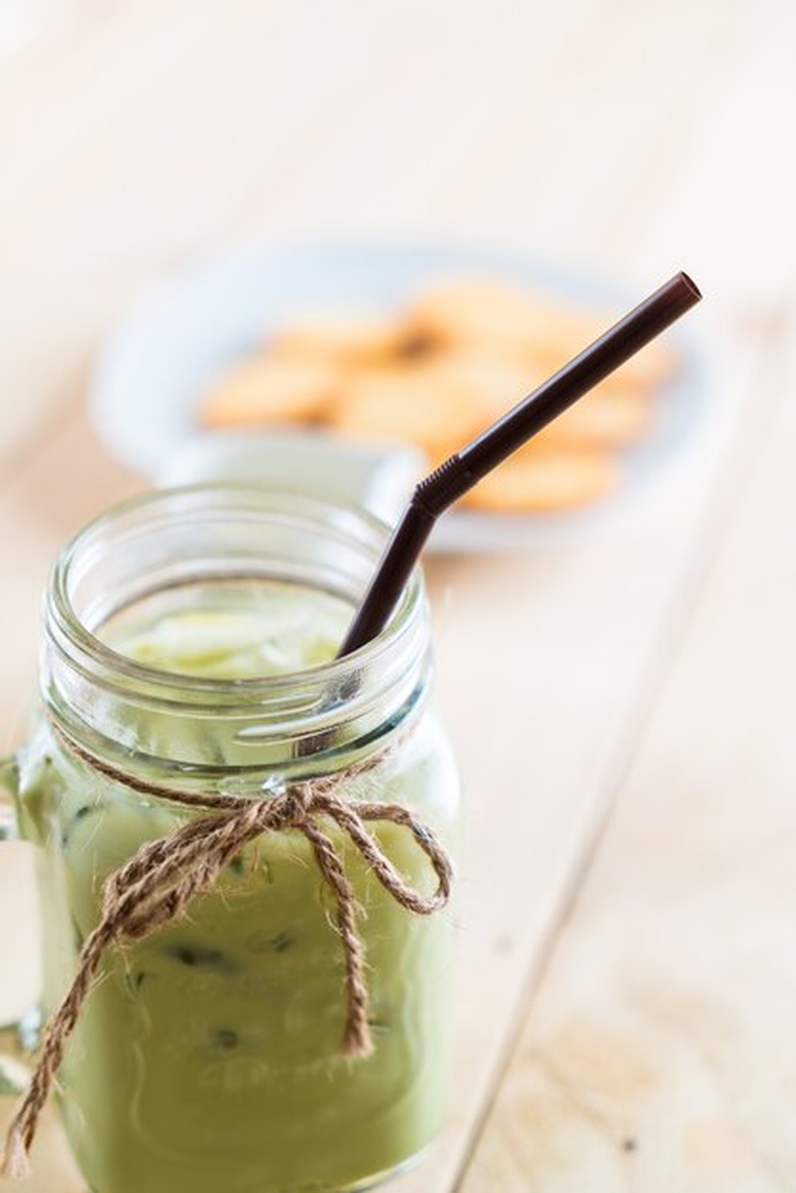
Width of the brown straw at [505, 444] please.
~0.2 inches
Need the stack of crackers's length.
~4.8 inches
From the image, estimate how long the jar rim really is.
~2.7 inches
